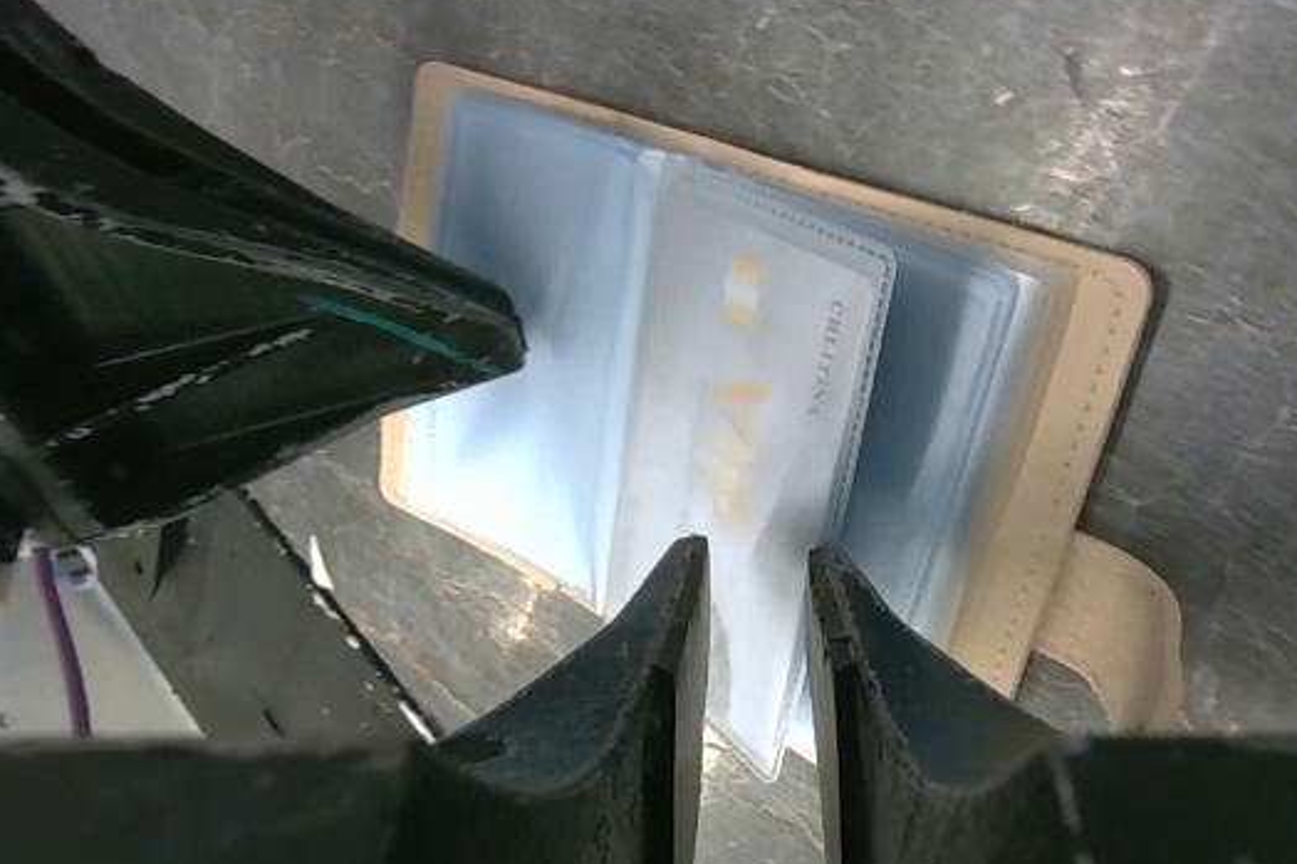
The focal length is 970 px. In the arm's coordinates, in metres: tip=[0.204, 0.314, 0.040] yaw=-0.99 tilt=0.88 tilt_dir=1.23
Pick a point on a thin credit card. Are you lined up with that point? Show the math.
Thin credit card: pixel (763, 300)
Where the gripper would land if it went straight down: (805, 537)
Gap right in the picture ≈ -0.009 m
Gap up in the picture ≈ 0.038 m
Picture right, in the arm's axes = (cos(yaw), sin(yaw)) = (cos(-0.99), sin(-0.99)) = (0.549, -0.836)
Picture up, in the arm's axes = (-sin(yaw), cos(yaw)) = (0.836, 0.549)
Move = gap right * picture right + gap up * picture up = -0.009 * (0.549, -0.836) + 0.038 * (0.836, 0.549) = (0.027, 0.028) m
Goal = tip + move = (0.204, 0.314) + (0.027, 0.028) = (0.231, 0.342) m
Length of the move = sqrt(0.027^2 + 0.028^2) = 0.039 m
Lined up (within 0.02 m)? 0.039 >= 0.02, so no
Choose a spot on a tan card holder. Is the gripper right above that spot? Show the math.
Tan card holder: pixel (1050, 590)
Where the gripper would land if it went straight down: (805, 537)
Gap right in the picture ≈ 0.038 m
Gap up in the picture ≈ -0.004 m
Picture right, in the arm's axes = (cos(yaw), sin(yaw)) = (cos(-0.99), sin(-0.99)) = (0.549, -0.836)
Picture up, in the arm's axes = (-sin(yaw), cos(yaw)) = (0.836, 0.549)
Move = gap right * picture right + gap up * picture up = 0.038 * (0.549, -0.836) + (-0.004) * (0.836, 0.549) = (0.018, -0.034) m
Goal = tip + move = (0.204, 0.314) + (0.018, -0.034) = (0.222, 0.280) m
Length of the move = sqrt(0.018^2 + (-0.034)^2) = 0.038 m
Lined up (within 0.02 m)? 0.038 >= 0.02, so no
